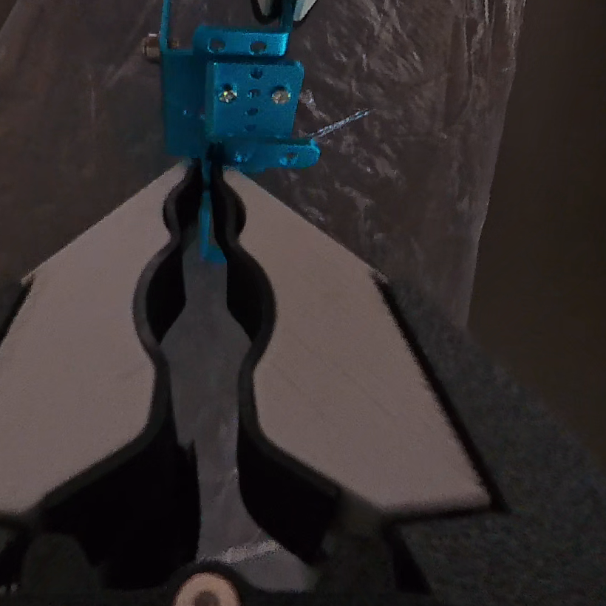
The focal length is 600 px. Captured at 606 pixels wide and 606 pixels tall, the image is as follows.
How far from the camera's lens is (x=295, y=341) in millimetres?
87

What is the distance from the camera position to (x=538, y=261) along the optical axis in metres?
0.224

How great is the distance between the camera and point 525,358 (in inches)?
8.43

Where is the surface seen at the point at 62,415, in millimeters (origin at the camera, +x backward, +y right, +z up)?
(-72, -30, -14)

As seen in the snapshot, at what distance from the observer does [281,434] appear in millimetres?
75

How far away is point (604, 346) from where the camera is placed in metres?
0.227

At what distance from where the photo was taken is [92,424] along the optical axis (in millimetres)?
72

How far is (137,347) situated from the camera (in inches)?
3.22

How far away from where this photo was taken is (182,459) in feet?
0.548

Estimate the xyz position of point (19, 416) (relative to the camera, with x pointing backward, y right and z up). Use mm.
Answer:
(-71, -35, -14)

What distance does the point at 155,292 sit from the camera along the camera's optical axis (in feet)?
0.312
